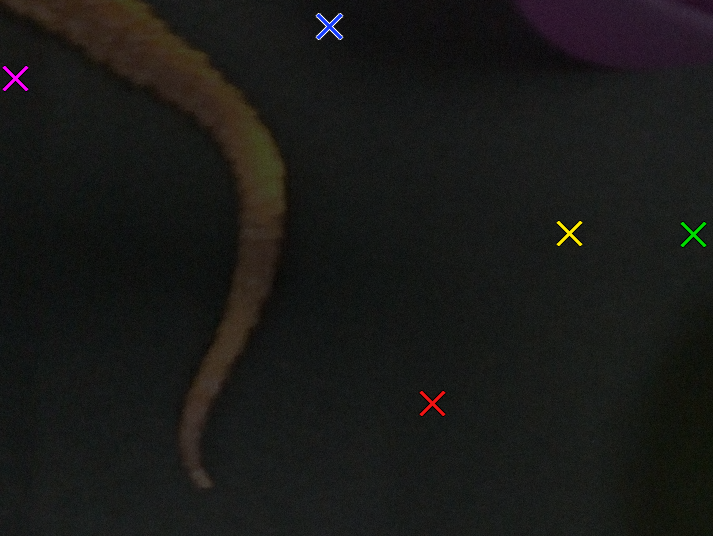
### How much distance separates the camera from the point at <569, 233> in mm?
Its depth is about 209 millimeters.

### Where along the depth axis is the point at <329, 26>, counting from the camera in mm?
208 millimeters, roughly.

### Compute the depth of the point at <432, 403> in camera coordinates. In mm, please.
Around 211 millimeters.

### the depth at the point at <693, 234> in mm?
Approximately 208 millimeters.

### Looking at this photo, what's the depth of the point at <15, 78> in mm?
That's 211 millimeters.

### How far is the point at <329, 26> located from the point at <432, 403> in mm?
Around 86 millimeters, point to point.

